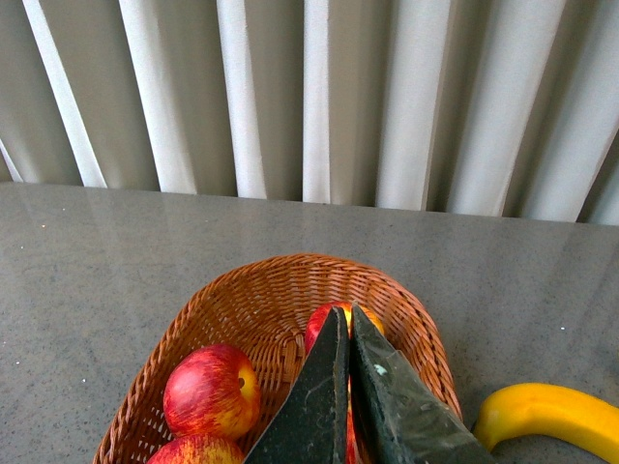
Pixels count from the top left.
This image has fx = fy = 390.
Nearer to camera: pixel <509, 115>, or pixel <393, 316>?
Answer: From the camera's viewpoint, the closer of pixel <509, 115> and pixel <393, 316> is pixel <393, 316>.
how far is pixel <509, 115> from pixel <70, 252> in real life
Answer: The straight-line distance between pixel <70, 252> and pixel <509, 115> is 0.664 metres.
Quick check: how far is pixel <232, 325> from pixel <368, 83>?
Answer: distance from pixel <232, 325> to pixel <368, 83> is roughly 0.401 metres
